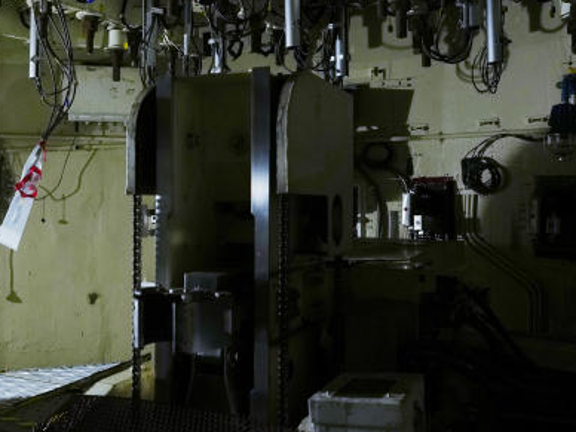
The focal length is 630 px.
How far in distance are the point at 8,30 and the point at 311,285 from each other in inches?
138

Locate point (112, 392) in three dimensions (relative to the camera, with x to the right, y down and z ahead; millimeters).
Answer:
(-720, 711, 2539)

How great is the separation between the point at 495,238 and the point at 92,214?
364cm

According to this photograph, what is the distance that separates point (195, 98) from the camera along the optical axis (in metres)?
2.75

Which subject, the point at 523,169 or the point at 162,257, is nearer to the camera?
the point at 162,257

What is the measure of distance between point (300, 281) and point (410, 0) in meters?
2.46

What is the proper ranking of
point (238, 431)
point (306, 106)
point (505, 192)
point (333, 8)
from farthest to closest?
point (505, 192) → point (333, 8) → point (306, 106) → point (238, 431)

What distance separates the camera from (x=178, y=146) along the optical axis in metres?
2.59

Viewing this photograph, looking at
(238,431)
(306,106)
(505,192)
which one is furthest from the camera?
(505,192)

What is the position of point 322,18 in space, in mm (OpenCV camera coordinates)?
(259, -1588, 5073)

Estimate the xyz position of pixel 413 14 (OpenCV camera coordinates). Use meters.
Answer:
(0.81, -1.36, 4.32)

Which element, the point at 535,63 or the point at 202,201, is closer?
the point at 202,201

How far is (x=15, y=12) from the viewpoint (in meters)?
4.84

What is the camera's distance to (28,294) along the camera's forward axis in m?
5.81

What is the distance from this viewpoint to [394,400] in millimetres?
1700

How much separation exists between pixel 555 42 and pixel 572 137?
2.52ft

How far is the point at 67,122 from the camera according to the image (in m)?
5.86

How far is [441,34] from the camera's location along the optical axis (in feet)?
17.9

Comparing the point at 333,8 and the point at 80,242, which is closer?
the point at 333,8

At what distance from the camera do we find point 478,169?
5165mm

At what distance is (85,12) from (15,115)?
74.1 inches

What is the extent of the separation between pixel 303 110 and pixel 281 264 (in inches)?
23.7

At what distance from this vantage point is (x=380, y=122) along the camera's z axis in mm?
4163
